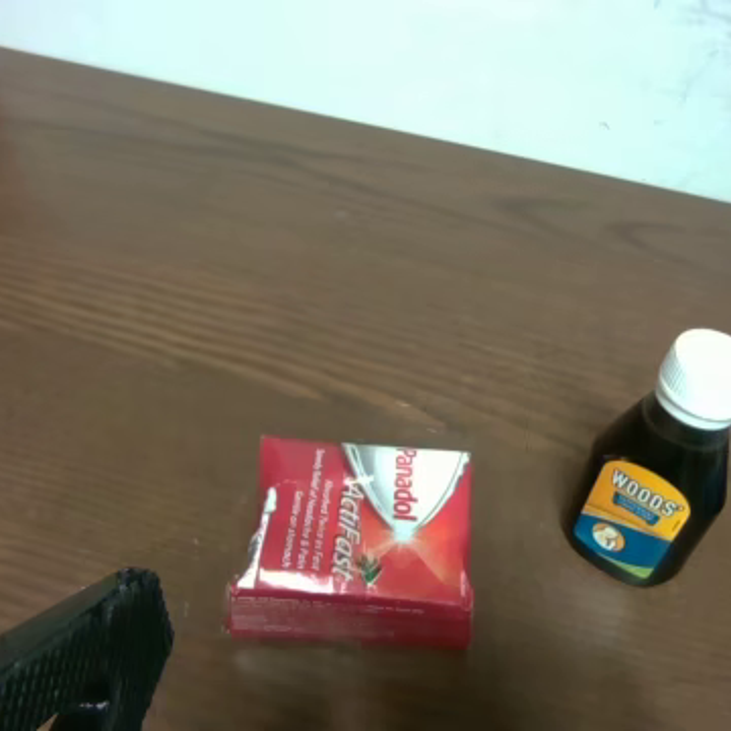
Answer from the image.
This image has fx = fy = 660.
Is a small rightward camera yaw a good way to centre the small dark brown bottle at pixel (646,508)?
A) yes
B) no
A
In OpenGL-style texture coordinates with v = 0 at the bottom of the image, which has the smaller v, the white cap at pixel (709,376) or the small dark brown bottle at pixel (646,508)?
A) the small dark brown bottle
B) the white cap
A
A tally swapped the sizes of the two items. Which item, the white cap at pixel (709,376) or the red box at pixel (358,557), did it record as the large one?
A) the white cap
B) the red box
A
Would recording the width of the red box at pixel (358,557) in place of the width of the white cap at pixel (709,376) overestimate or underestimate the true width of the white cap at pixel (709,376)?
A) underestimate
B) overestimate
B
